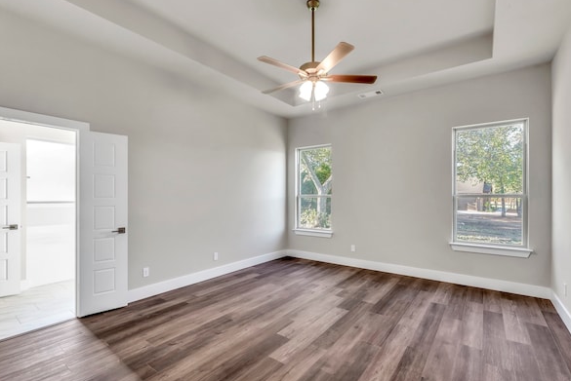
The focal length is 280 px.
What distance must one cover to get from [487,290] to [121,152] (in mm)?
5190

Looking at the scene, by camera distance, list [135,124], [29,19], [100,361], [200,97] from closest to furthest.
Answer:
[100,361], [29,19], [135,124], [200,97]

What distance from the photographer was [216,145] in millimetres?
4650

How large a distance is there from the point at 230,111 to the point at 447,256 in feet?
13.9

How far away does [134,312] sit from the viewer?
3.24 m

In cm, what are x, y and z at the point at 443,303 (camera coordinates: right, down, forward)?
(198, 141, 344)

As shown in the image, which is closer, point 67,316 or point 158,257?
point 67,316

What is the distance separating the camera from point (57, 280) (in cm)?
446

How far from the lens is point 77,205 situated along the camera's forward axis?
309 cm

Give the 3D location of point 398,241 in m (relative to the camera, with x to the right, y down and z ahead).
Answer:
(1.92, 0.86, 4.69)

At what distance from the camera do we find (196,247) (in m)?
4.34

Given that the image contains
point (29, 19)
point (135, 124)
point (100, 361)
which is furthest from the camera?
point (135, 124)

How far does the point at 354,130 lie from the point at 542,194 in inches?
112

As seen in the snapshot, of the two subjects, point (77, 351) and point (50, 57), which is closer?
point (77, 351)

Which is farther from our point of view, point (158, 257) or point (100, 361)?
point (158, 257)

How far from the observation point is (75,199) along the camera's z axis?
10.2 ft

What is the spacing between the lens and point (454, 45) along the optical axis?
3.64m

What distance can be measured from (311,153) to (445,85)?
2.66 meters

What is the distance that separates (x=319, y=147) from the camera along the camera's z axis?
5.78 meters

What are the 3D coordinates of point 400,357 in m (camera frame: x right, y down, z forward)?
(0.97, 1.41, 2.32)

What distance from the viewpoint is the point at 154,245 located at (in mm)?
3820

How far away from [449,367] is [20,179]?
218 inches

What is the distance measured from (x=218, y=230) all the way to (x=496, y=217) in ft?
13.8
